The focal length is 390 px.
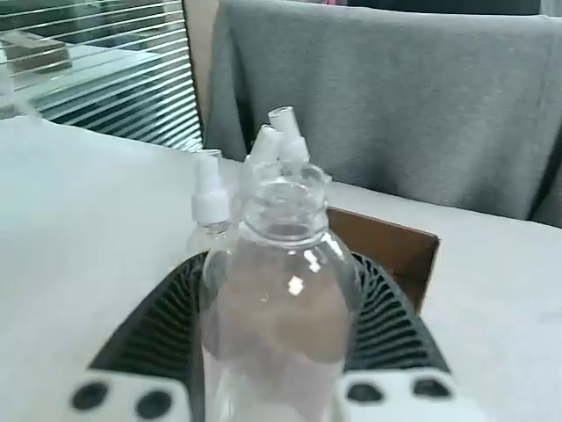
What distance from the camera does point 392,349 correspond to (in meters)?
0.091

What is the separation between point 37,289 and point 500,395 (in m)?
0.391

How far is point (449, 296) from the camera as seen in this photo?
352 mm

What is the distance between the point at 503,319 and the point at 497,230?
132mm

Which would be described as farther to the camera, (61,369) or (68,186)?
(68,186)

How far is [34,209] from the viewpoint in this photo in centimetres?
47.5

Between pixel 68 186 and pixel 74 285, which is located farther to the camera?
pixel 68 186

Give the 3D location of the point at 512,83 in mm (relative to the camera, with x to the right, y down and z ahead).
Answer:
(207, -119, 370)

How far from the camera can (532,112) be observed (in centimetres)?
37.7

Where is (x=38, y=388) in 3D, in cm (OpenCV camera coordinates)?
(-17.8, 12.5, 27.9)

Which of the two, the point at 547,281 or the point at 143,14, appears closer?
the point at 547,281

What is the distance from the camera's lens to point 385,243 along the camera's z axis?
1.098 ft

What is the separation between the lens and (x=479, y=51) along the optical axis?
0.368 meters

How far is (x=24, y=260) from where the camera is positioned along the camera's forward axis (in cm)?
39.7

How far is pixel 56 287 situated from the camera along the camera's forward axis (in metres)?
0.365

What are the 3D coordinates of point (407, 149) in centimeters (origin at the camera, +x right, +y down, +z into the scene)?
(12.9, -6.8, 43.2)

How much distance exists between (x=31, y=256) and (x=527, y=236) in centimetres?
51.4

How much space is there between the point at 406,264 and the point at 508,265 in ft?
0.404

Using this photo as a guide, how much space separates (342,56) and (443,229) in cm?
21.5

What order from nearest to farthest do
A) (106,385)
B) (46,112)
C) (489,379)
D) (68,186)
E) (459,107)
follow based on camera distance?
(106,385) < (489,379) < (459,107) < (68,186) < (46,112)

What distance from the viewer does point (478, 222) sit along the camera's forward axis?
444 mm

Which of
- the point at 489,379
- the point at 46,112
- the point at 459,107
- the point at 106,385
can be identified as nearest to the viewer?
the point at 106,385

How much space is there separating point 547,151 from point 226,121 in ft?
1.258
